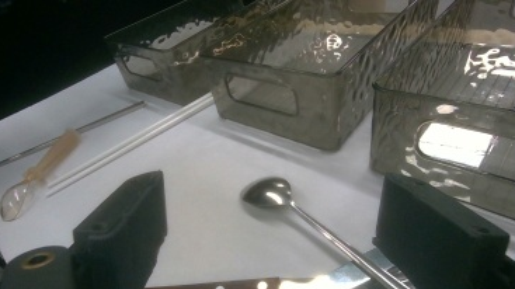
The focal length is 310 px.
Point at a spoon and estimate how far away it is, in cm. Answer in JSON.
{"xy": [17, 195], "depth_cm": 32.3}
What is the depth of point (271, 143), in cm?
30.2
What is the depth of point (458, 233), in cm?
6.7
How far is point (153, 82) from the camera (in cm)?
40.2
